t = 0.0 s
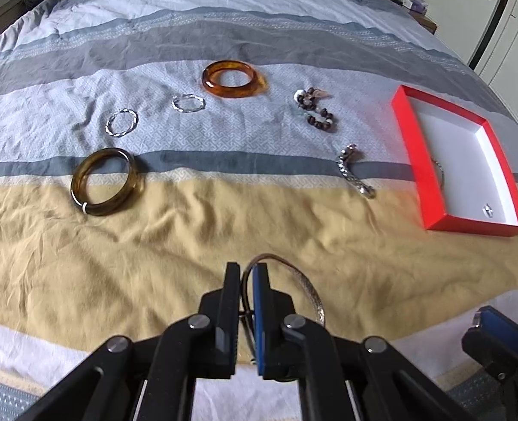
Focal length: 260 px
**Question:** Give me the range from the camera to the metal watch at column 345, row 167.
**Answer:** 26.7 cm

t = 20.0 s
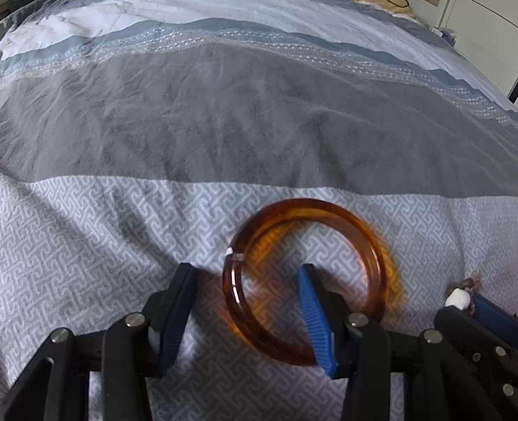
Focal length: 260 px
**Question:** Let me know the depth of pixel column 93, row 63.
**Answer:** 19.1 cm

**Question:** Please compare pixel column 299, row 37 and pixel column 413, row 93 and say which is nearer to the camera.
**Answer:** pixel column 413, row 93

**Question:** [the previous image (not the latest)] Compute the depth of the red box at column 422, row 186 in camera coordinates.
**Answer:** 25.4 cm

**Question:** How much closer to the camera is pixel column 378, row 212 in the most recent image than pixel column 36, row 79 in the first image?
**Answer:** 17.0 cm

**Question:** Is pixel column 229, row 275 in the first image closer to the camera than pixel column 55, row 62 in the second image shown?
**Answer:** yes

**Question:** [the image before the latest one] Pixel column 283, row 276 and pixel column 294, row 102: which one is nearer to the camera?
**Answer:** pixel column 283, row 276

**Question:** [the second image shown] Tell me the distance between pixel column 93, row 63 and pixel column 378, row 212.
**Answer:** 27.5 cm

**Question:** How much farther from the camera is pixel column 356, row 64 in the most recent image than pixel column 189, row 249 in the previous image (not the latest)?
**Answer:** 4.2 cm

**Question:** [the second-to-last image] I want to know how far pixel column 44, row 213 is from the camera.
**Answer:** 19.7 cm

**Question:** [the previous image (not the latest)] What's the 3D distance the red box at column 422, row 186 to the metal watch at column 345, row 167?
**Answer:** 9.6 cm

